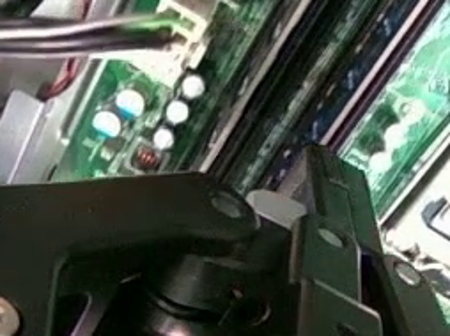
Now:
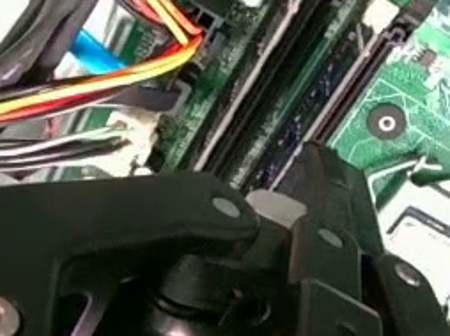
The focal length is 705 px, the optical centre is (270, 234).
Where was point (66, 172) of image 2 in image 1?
[99, 89]
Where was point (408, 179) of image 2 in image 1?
out of view
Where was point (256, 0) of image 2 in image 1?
out of view
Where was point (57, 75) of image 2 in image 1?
out of view
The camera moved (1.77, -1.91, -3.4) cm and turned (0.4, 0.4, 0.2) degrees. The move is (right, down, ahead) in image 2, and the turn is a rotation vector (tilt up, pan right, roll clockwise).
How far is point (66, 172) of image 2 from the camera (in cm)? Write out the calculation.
Same point in image 1: (99, 89)
Lens distortion: small
With the camera's turn undone = (99, 89) rotated by (-0.4, -0.4, -0.2) degrees = (94, 94)
Disparity in y = 94 - 172 = -78 px
Pixels from centre = 94 - 234 = -140 px
Depth = (focal length · move down - pixels from centre · move ahead) / disparity = (705 · (-1.91) - (-140) · (-3.4)) / (-78) = (-1346.55 - 476) / (-78) = -1822.55 / (-78) = 23.4 cm
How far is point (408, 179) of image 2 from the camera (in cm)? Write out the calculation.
Same point in image 1: out of view, so can't triangulate
Depth ≈ 22.0 cm
